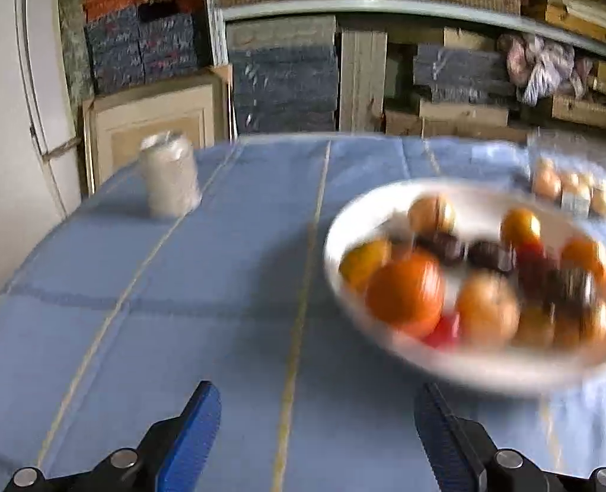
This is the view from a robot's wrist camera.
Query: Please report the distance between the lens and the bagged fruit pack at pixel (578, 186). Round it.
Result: 15 inches
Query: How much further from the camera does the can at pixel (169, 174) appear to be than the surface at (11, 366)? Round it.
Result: 6 inches
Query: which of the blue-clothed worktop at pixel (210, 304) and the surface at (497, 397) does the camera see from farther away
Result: The blue-clothed worktop at pixel (210, 304)
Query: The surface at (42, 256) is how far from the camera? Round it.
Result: 14 inches
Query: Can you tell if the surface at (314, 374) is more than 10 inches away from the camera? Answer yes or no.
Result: No
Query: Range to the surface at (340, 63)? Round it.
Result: 48 inches
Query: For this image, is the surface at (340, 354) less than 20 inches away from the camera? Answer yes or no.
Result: Yes
